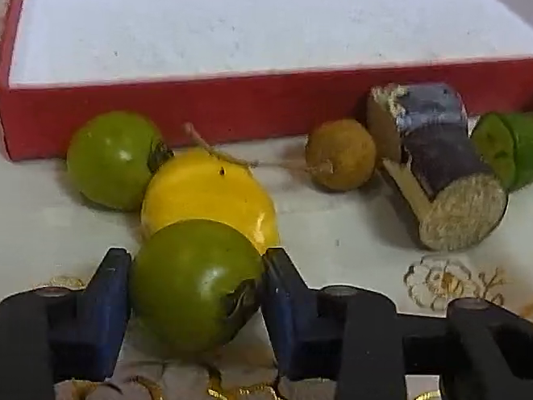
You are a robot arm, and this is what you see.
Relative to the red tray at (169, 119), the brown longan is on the right in the image.
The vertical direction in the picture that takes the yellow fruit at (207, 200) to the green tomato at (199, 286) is down.
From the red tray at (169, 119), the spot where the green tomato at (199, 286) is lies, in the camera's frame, 1.1 cm right, 3.8 cm down and 9.7 cm back.
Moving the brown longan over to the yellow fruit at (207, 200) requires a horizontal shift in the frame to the left.
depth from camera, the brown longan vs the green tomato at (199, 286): farther
